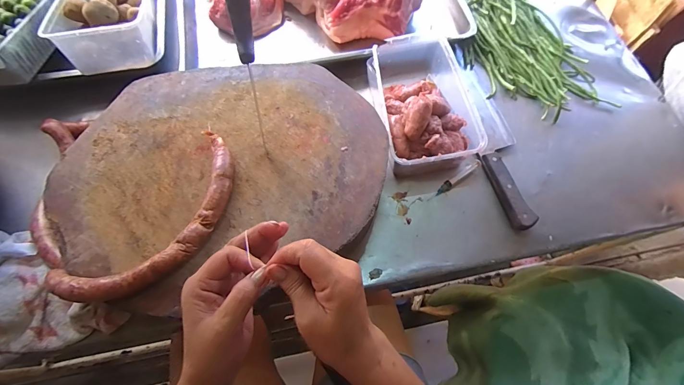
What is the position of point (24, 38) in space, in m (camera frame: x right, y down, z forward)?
(-0.541, -0.262, 0.559)

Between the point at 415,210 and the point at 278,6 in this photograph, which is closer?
the point at 415,210

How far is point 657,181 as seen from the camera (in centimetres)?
58.3

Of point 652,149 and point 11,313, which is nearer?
point 11,313

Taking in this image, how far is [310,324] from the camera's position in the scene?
0.867ft

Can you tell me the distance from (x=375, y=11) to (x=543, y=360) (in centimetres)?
72.2

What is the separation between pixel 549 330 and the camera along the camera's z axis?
1.993ft

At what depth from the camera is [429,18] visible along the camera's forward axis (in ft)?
2.391

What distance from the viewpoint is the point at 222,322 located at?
0.264 meters

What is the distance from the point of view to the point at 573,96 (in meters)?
0.640

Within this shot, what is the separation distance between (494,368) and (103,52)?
87.8 centimetres

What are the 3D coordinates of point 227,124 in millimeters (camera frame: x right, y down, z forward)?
(-176, -104, 505)

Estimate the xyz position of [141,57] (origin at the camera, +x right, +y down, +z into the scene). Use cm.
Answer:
(-35.7, -24.1, 58.4)

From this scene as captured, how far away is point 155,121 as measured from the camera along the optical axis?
50.2 cm

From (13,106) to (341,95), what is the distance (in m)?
0.608

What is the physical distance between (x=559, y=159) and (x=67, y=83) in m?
0.918

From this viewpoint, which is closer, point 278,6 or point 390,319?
point 390,319

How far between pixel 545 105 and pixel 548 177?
5.77 inches

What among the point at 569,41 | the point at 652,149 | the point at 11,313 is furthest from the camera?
the point at 569,41

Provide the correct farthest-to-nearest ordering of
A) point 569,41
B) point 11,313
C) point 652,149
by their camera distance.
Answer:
1. point 569,41
2. point 652,149
3. point 11,313

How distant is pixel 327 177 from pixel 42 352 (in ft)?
1.512

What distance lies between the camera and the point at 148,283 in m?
0.389

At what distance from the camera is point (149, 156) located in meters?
0.481
